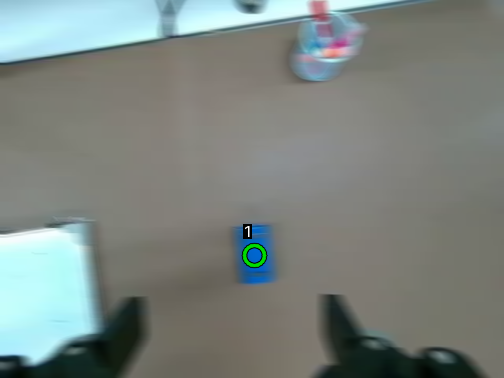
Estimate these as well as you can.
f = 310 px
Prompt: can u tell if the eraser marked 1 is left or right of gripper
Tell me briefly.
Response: Going by the photo, right.

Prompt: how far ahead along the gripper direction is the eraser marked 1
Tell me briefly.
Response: Estimated 40.5 centimeters.

